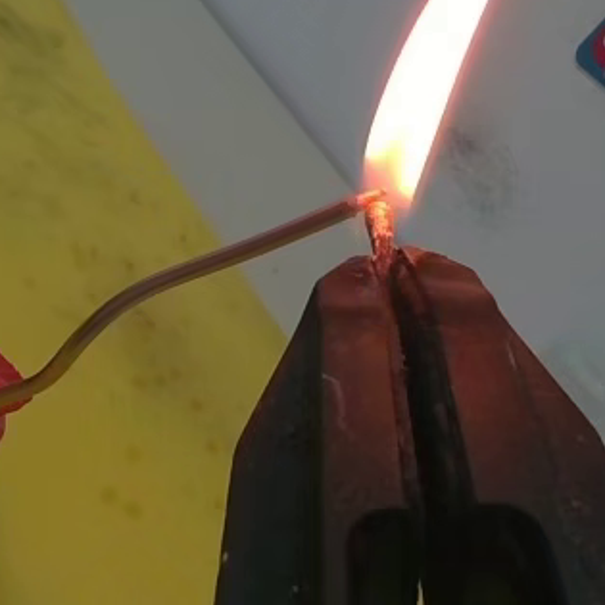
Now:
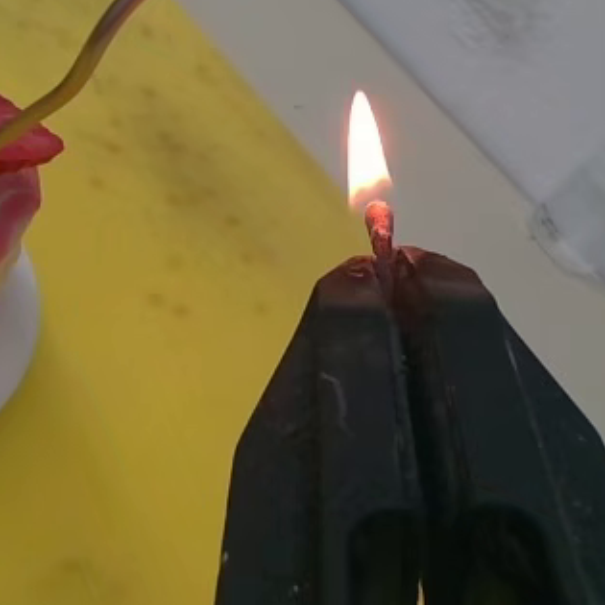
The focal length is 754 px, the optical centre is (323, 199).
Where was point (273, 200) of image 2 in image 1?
[241, 381]
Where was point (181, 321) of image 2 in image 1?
[134, 522]
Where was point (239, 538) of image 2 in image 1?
on the gripper
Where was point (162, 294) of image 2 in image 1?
[117, 491]
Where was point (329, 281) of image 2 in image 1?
on the gripper
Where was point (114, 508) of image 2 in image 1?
out of view
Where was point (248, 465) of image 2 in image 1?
on the gripper
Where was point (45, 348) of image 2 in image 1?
out of view
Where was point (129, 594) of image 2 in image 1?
out of view
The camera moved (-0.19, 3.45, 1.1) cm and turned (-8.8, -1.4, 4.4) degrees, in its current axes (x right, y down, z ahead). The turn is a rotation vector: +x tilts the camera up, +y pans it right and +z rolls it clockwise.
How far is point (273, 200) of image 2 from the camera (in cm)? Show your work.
Same point in image 1: (241, 381)
Lens distortion: small
With the camera's turn undone = (241, 381) rotated by (8.8, 1.4, -4.4) degrees = (271, 267)
Parallax in y = 267 - 200 = 67 px
Pixels from centre = 267 - 199 = 68 px
Depth = (focal length * move down - pixels from centre * move ahead) / parallax = (754 * 3.45 - 68 * 1.1) / 67 = (2601.3 - 74.8) / 67 = 2526.5 / 67 = 37.7 cm
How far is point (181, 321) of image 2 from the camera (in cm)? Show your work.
Same point in image 1: (134, 522)
Lens distortion: small
With the camera's turn undone = (134, 522) rotated by (8.8, 1.4, -4.4) degrees = (182, 403)
Parallax in y = 403 - 321 = 82 px
Pixels from centre = 403 - 199 = 204 px
Depth = (focal length * move down - pixels from centre * move ahead) / parallax = (754 * 3.45 - 204 * 1.1) / 82 = (2601.3 - 224.4) / 82 = 2376.9 / 82 = 29.0 cm
